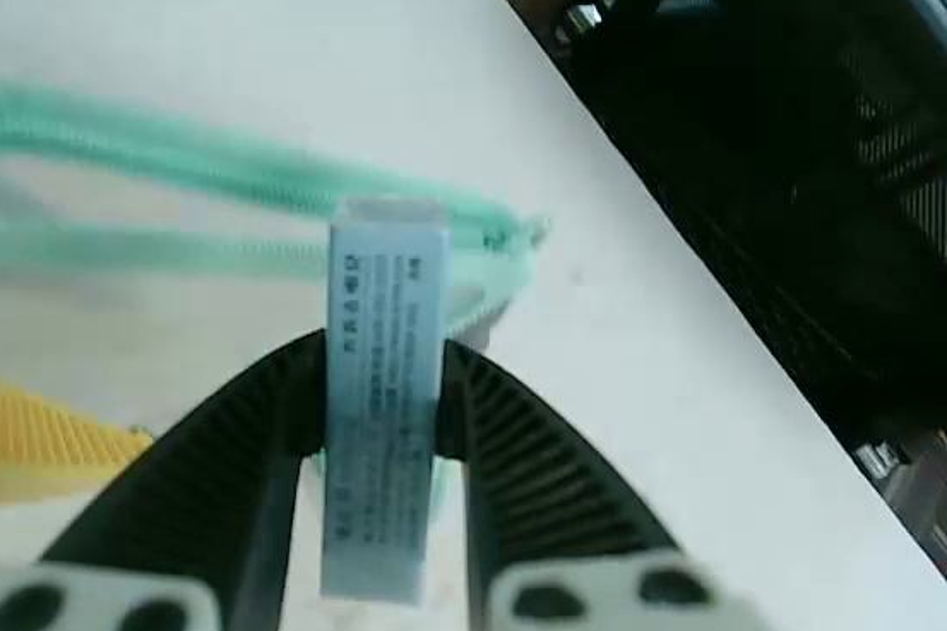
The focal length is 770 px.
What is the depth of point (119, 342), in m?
0.331
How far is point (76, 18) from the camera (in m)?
0.403
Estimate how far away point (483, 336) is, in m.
0.419
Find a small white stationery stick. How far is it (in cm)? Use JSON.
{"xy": [386, 285], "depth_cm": 11.5}
